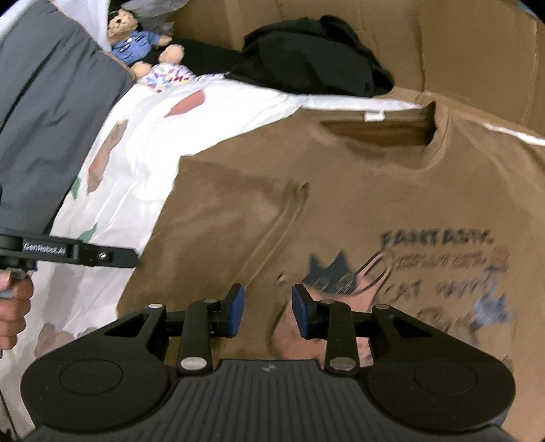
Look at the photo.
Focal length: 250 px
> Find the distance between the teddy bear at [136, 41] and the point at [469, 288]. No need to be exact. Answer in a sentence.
I'd say 815 mm.
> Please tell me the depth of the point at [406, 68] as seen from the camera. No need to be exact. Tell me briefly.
Roughly 350 mm from the viewpoint.
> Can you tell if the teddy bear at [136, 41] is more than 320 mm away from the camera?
Yep.
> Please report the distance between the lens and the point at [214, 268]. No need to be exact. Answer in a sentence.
I'd estimate 229 mm.
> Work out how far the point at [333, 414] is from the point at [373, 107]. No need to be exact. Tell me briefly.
Straight line: 373 mm.
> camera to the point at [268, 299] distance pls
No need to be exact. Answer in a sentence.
I'd estimate 206 mm.
